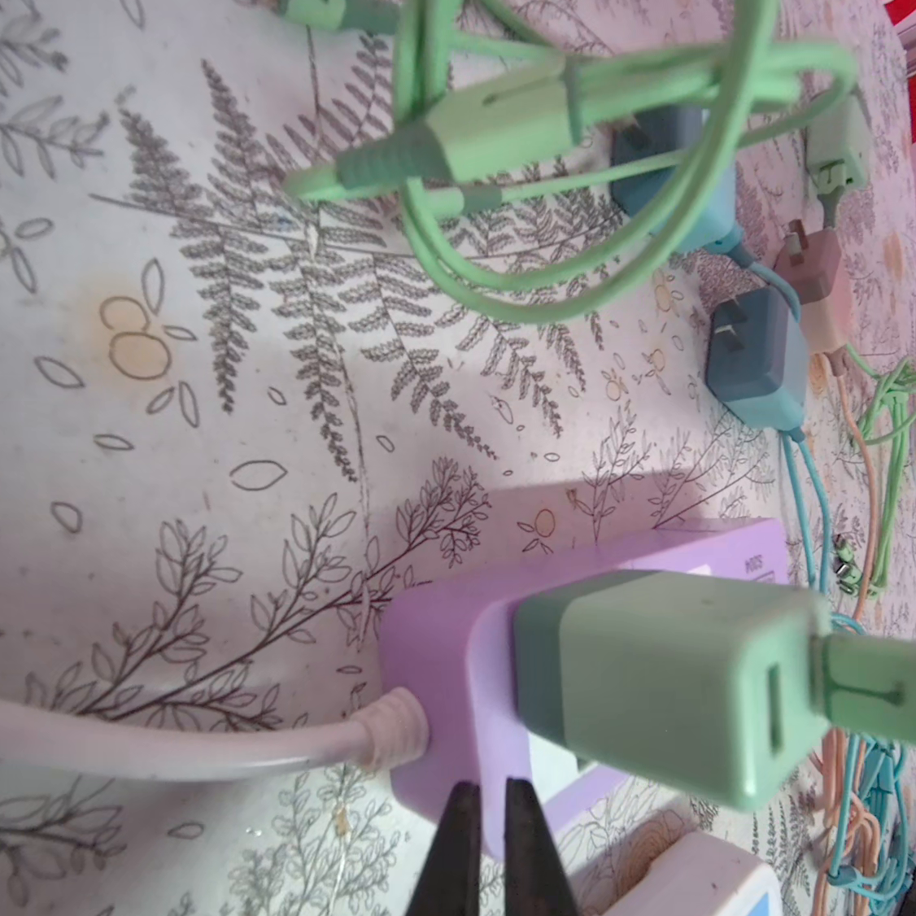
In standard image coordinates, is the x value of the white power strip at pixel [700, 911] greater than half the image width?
yes

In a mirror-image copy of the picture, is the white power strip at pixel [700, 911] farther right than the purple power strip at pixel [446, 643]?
no

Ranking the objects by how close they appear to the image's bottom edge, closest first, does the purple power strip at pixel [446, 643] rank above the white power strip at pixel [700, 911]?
no

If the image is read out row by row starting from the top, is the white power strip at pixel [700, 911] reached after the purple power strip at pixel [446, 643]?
yes

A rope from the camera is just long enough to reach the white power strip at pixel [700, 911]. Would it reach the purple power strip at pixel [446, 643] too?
yes

